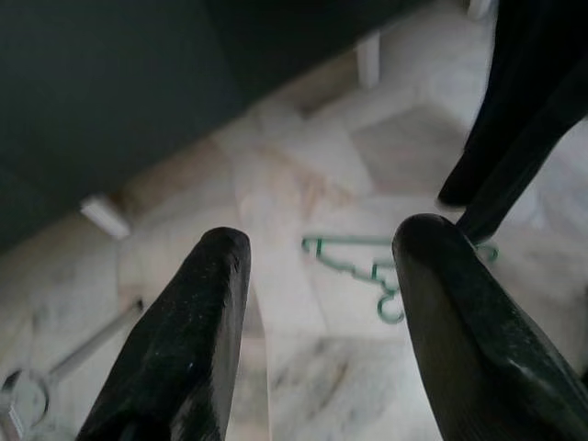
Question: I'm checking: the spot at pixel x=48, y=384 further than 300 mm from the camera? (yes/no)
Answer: Yes

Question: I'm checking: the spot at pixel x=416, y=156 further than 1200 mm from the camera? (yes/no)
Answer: No

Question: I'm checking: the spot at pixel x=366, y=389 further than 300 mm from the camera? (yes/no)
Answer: Yes

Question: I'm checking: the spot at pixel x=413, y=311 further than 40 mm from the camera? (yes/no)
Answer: Yes

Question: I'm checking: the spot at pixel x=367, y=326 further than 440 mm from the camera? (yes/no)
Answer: Yes

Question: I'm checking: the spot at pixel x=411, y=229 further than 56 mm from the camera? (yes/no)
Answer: Yes

